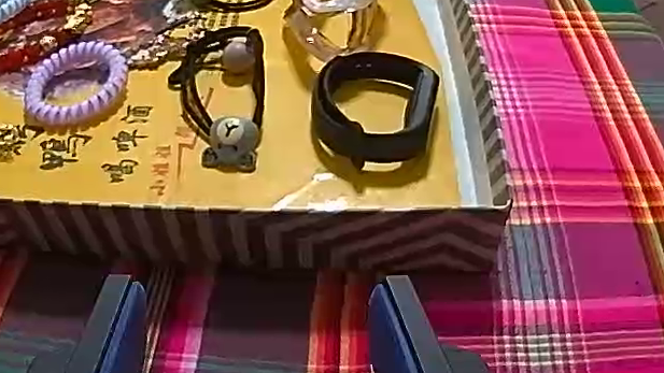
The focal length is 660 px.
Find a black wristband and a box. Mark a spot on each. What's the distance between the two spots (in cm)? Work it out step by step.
Black wristband: pixel (343, 138), depth ~ 26.3 cm
Box: pixel (463, 234), depth ~ 21.1 cm
Offset in the image plane ~ 4.6 cm
Depth offset = 26.3 - 21.1 = 5.2 cm
Total distance = sqrt(offset in the image plane**2 + depth offset**2) = sqrt(4.6**2 + 5.2**2) = 6.9 cm
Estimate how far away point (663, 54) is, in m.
0.32
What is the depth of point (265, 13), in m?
0.36
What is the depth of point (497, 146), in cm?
22.6
